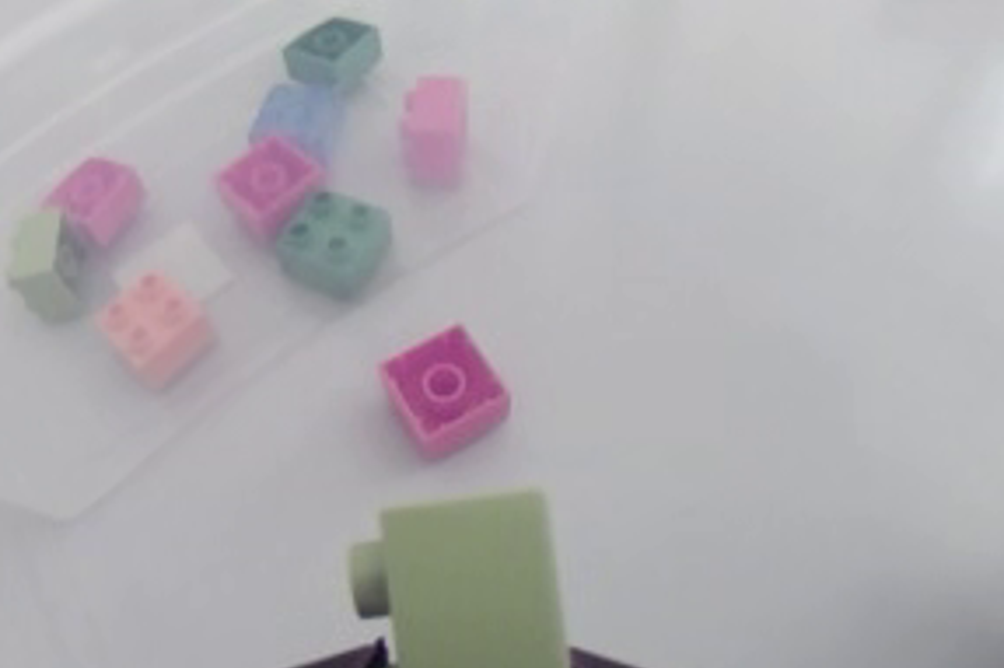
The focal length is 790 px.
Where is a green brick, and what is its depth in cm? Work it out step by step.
Location: (470, 634)
Opposite edges: (388, 647), (562, 624)
Span in pixels = √((562 − 388)² + (647 − 624)²) = 176 px
True span ≈ 2.0 cm
Distance from the camera = focal length × true span / span in pixels = 790 × 2.0 / 176 = 9.0 cm
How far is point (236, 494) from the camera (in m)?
0.263
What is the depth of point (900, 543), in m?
0.252
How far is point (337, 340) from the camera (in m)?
0.285
